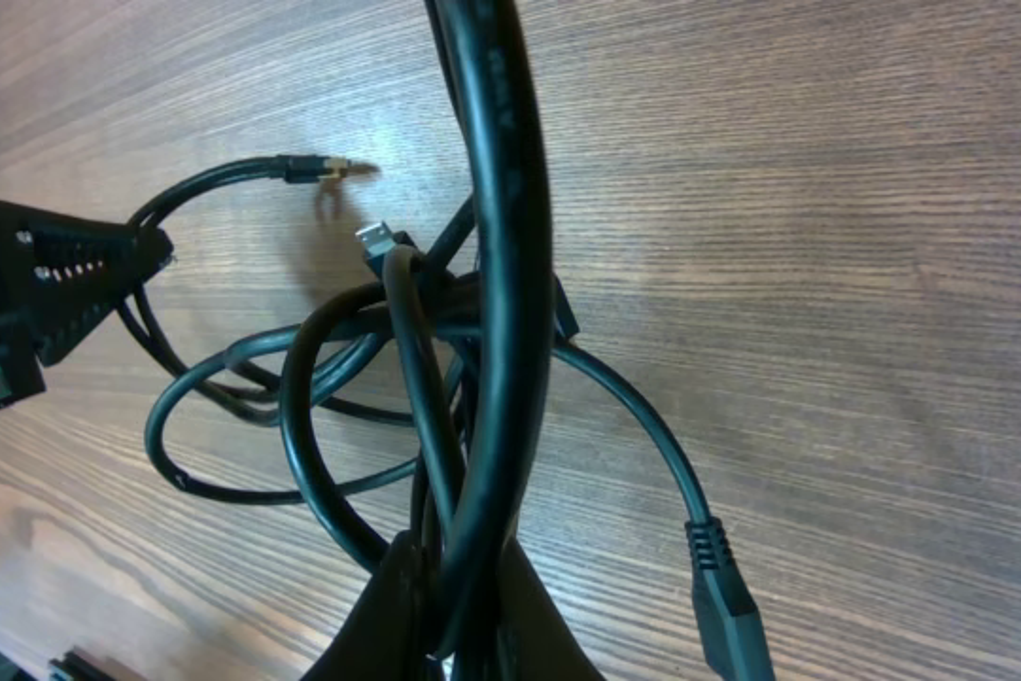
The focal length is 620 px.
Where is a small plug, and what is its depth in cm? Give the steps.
Position in the image: (309, 169)
Opposite edges: (286, 169), (348, 169)
Apparent size = 348 - 286 = 62 px
Physical size ~ 3.4 cm
Depth = focal length * physical size / apparent size = 620 * 3.4 / 62 = 34.0 cm
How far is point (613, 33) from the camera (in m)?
0.26
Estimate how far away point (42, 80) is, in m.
0.52
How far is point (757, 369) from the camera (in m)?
0.24
